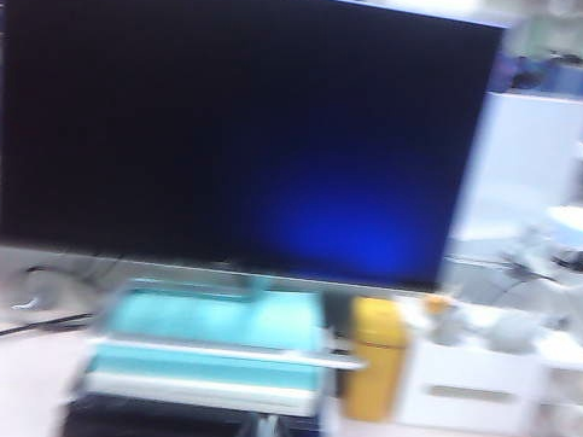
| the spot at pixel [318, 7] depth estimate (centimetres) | 53.8 |
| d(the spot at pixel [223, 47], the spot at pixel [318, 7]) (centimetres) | 10.1 |
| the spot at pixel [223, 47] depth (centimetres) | 54.8 |
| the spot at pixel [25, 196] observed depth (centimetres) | 59.2 |
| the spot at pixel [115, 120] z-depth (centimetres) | 56.7 |
